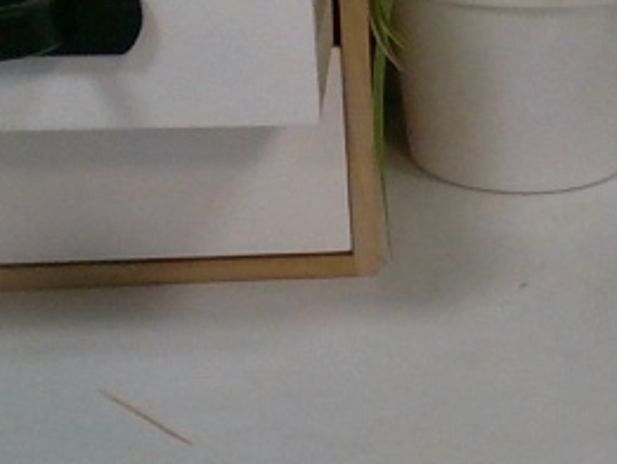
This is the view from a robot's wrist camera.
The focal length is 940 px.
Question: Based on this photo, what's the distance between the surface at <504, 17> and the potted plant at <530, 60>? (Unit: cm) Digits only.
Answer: 2.8

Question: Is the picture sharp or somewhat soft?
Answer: The picture is somewhat soft and grainy.

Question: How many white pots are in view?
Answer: There is one white pot in view.

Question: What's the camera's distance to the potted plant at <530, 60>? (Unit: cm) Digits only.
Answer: 50.6

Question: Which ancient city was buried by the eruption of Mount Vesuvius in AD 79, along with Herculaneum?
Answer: Pompeii was buried by that eruption.

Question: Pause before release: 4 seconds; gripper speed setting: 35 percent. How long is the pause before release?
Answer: The pause before release is 4 seconds.

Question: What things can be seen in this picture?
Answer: White pot, green leaves, wood-edged white object, dark object, thin brown stick

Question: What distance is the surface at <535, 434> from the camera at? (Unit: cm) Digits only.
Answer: 35.2

